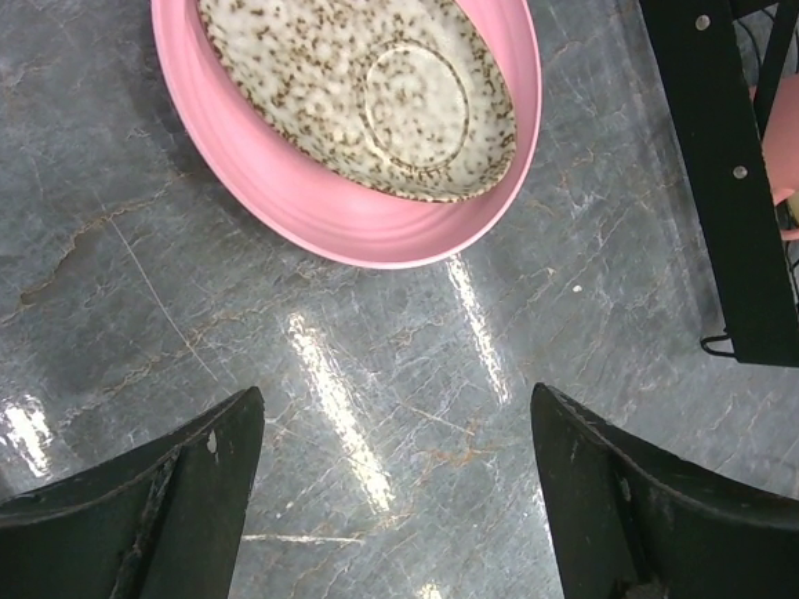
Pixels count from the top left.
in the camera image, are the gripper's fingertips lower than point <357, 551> Nope.
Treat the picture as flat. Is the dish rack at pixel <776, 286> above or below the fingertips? The dish rack at pixel <776, 286> appears above the fingertips in the picture.
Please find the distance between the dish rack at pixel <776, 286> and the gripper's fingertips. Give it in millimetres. Close to 339 millimetres.
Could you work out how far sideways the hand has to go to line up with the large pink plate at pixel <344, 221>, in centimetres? Roughly 2.7 centimetres to the left for the large pink plate at pixel <344, 221>.
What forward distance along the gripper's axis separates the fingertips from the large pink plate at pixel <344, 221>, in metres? About 0.130 metres.
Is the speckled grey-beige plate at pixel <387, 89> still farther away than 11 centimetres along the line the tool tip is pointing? yep
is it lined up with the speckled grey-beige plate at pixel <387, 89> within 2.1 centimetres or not yep
